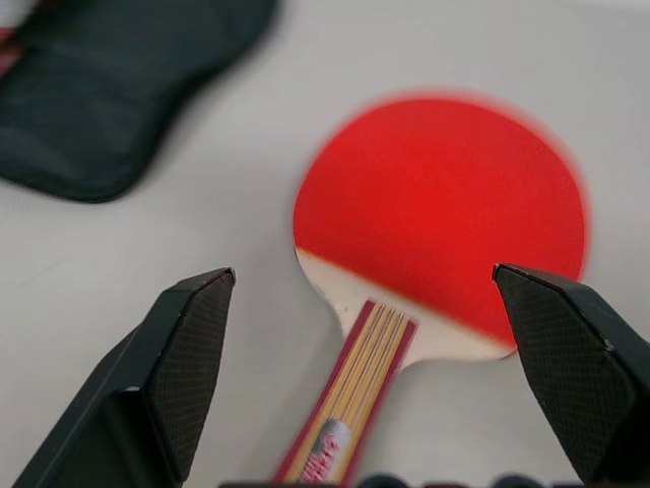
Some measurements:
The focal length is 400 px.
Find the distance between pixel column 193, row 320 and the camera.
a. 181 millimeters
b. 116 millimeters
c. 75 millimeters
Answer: c.
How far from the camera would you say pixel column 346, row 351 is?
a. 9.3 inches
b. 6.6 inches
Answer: b.
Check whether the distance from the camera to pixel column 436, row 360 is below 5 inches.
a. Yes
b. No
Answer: b.
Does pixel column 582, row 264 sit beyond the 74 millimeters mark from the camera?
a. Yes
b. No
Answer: a.
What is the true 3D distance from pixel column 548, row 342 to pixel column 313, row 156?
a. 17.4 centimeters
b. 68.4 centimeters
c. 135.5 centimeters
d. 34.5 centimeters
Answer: a.
